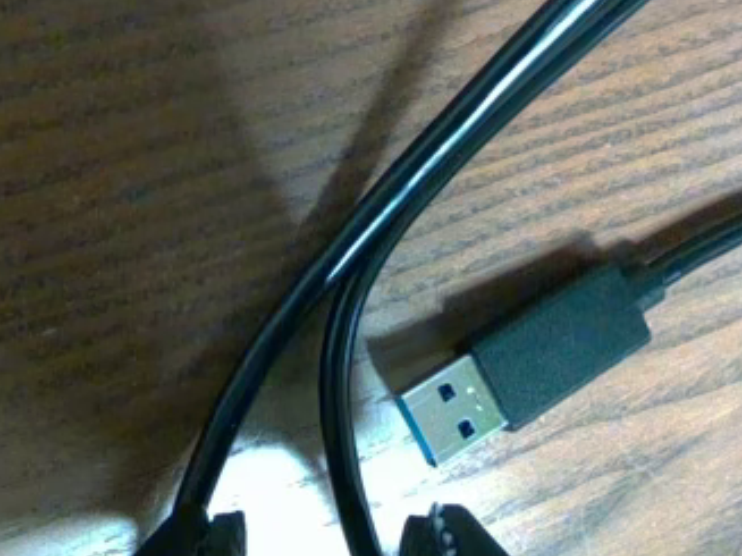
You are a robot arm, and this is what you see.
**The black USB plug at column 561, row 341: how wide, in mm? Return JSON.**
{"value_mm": 16}

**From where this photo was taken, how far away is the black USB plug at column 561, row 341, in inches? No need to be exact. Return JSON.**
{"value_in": 4}

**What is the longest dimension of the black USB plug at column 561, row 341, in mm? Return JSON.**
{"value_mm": 44}

